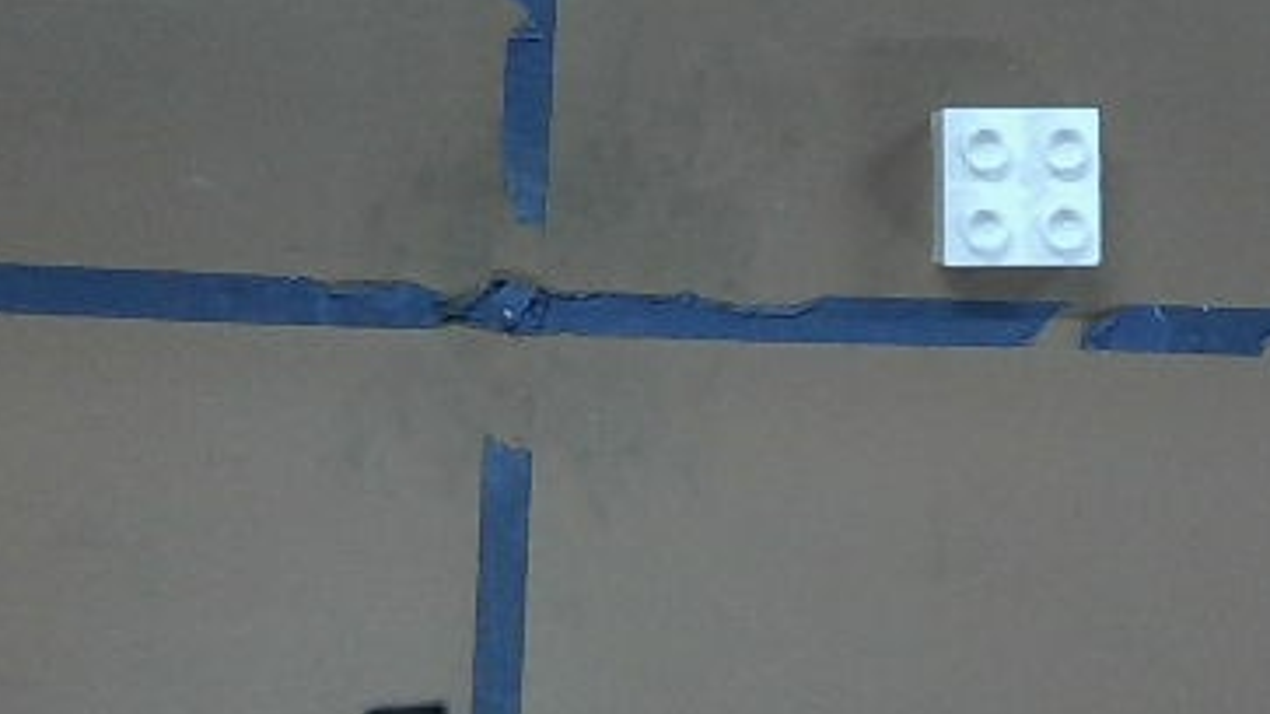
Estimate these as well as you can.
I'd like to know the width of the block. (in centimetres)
3.3

